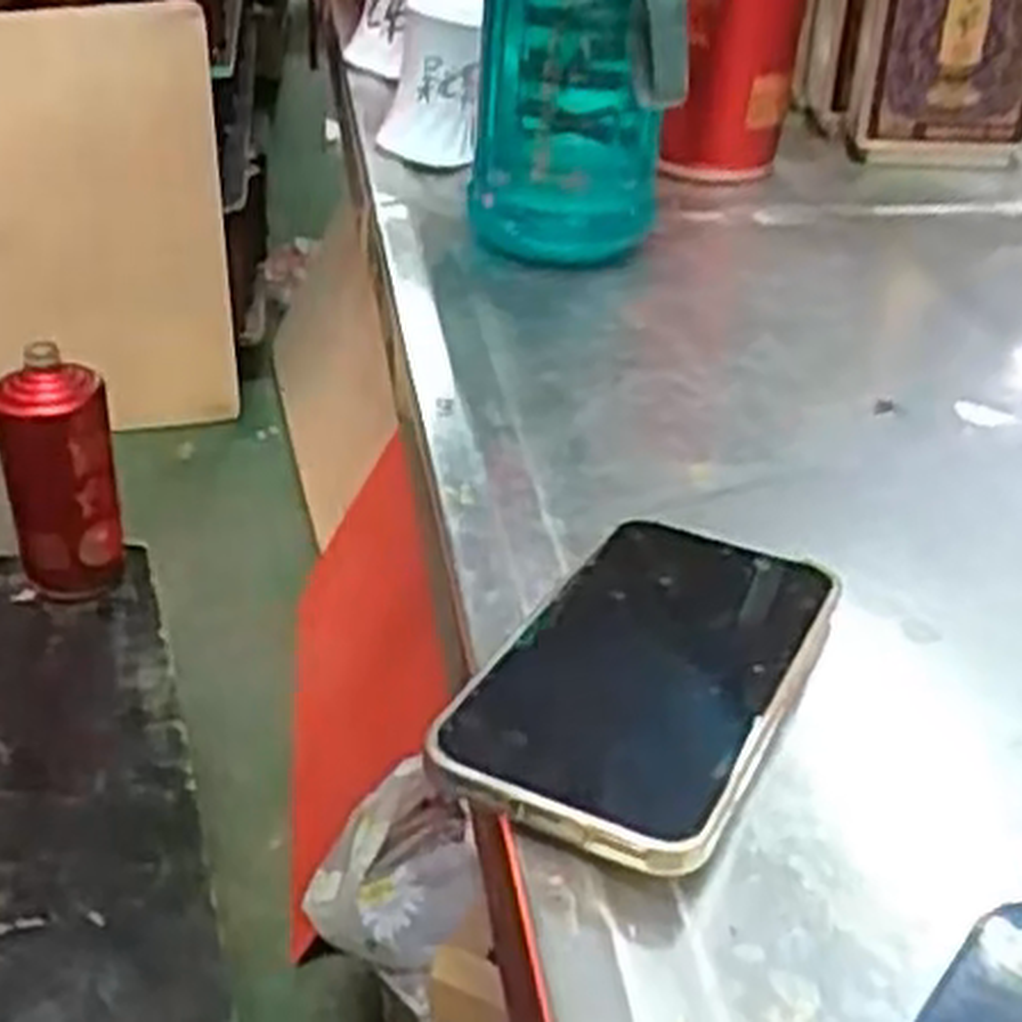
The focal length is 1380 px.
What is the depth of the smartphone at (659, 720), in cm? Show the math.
Edges: (714, 537), (552, 839)
Physical size across the view ≈ 9.9 cm
Size in the image = √((714 - 552)² + (839 - 537)²) = 343 px
Depth = focal length × physical size / size in the image = 1380 × 9.9 / 343 = 39.8 cm
